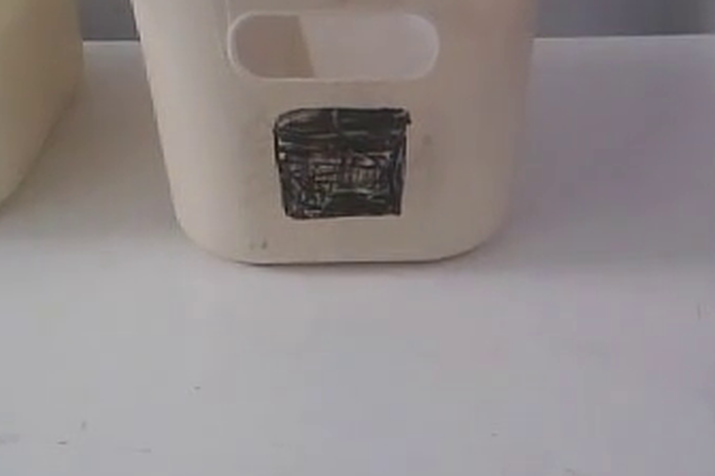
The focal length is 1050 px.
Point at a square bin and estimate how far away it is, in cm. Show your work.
Location: (341, 96)
Endpoints: (145, 61), (528, 61)
Size in the image = 528 - 145 = 383 px
Actual size ≈ 16.1 cm
Depth = focal length · actual size / size in the image = 1050 · 16.1 / 383 = 44.1 cm
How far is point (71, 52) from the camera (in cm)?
64.6
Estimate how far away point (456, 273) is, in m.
0.495
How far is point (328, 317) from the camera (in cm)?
46.4
